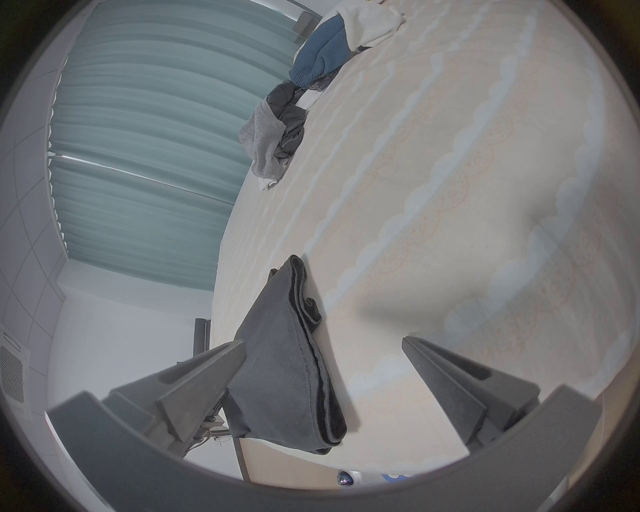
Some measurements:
The camera is separated from the surface at column 326, row 319 by 15.5 centimetres.
In camera coordinates, the surface at column 208, row 179 has a depth of 133.5 centimetres.
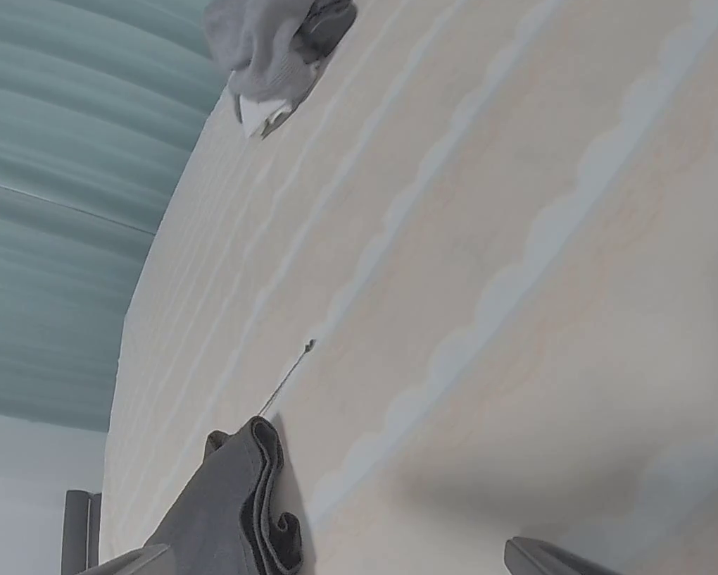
The camera is separated from the surface at column 96, row 245 by 146.9 centimetres.
In camera coordinates, the surface at column 612, row 481 has a depth of 7.2 centimetres.
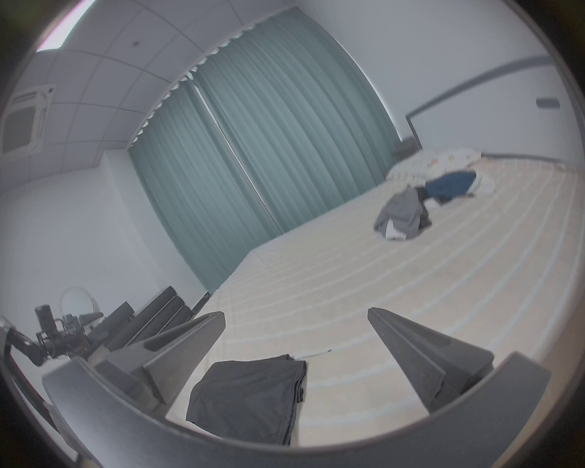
The camera is separated from the surface at column 234, row 250 by 202.2 centimetres.
In camera coordinates, the surface at column 223, row 171 has a depth of 167.7 centimetres.
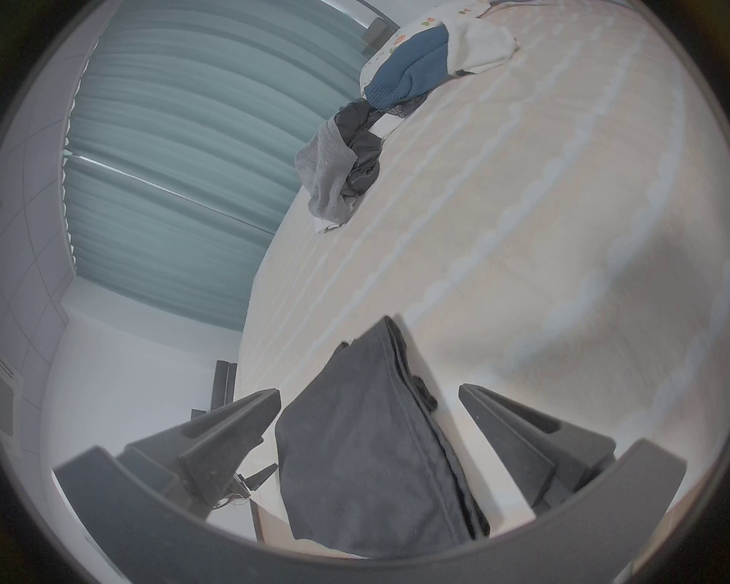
The camera is separated from the surface at column 342, row 121 by 30.7 centimetres.
In camera coordinates, the surface at column 355, row 376 has a depth of 18.9 centimetres.
